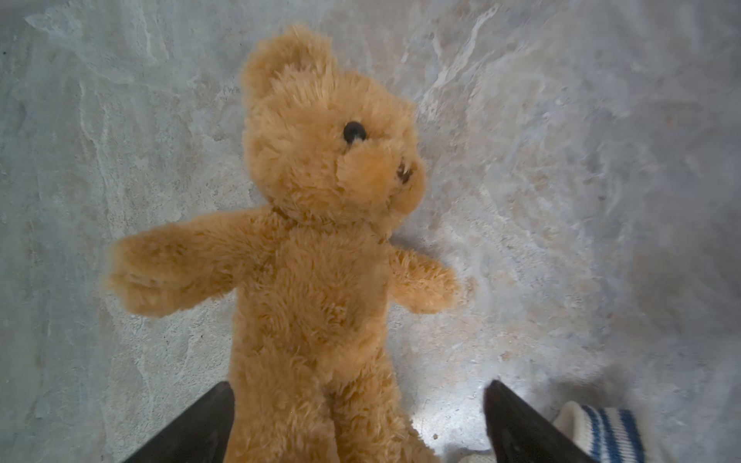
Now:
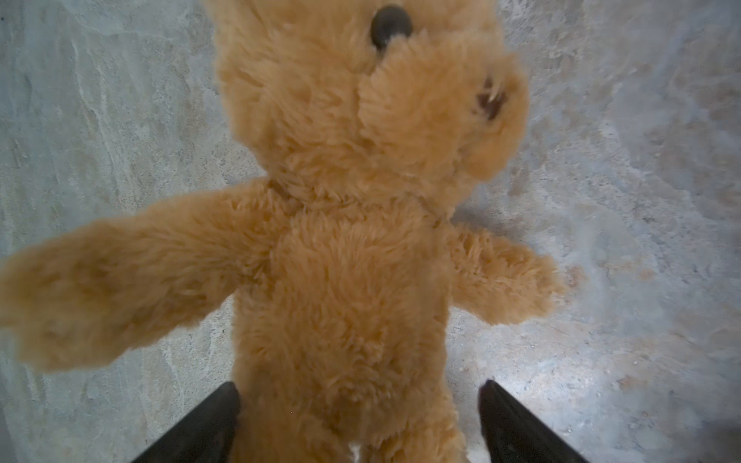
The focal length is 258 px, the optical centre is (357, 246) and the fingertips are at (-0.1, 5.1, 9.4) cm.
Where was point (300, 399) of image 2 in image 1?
[292, 346]
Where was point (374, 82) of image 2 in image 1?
[345, 159]
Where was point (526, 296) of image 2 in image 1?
[438, 291]
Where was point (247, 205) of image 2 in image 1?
[261, 220]
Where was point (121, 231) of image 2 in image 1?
[187, 230]
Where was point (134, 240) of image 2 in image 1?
[195, 235]
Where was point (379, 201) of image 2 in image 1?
[345, 223]
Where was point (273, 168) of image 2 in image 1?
[279, 199]
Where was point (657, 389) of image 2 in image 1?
[523, 359]
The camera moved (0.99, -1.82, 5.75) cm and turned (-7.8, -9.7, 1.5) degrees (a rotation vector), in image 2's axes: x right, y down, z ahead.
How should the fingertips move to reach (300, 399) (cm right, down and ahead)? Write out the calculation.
Same point in image 1: (292, 346)
Lens distortion: small
With the camera's turn undone = (292, 346) rotated by (7.8, 9.7, -1.5) degrees = (341, 306)
Parallax in y = 306 - 399 = -93 px
Pixels from centre = 306 - 246 = 60 px
Depth = (focal length * move down - pixels from centre * move ahead) / parallax = (258 * (-1.82) - 60 * 5.75) / (-93) = (-469.56 - 345) / (-93) = -814.56 / (-93) = 8.8 cm
Right of the camera ~ -1.9 cm
Down from the camera ~ 4.8 cm
From the fingertips = (right, down, depth) - fingertips = (-1.9, 4.8, 8.8) - (-0.1, 5.1, 9.4) = (-1.8, -0.3, -0.6) cm
Would the fingertips close on that exact spot? yes
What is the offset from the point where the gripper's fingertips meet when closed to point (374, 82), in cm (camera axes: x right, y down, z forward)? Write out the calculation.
Same point in image 1: (345, 159)
Lens distortion: small
With the camera's turn undone = (345, 159) rotated by (7.8, 9.7, -1.5) degrees = (387, 117)
Parallax in y = 117 - 82 = 35 px
Pixels from centre = 117 - 246 = -129 px
Depth = (focal length * move down - pixels from centre * move ahead) / parallax = (258 * (-1.82) - (-129) * 5.75) / 35 = (-469.56 - (-741.75)) / 35 = 272.19 / 35 = 7.8 cm
Right of the camera ~ 0.5 cm
Down from the camera ~ -4.6 cm
From the fingertips = (right, down, depth) - fingertips = (0.5, -4.6, 7.8) - (-0.1, 5.1, 9.4) = (0.6, -9.7, -1.6) cm
Would the fingertips close on that exact spot? no
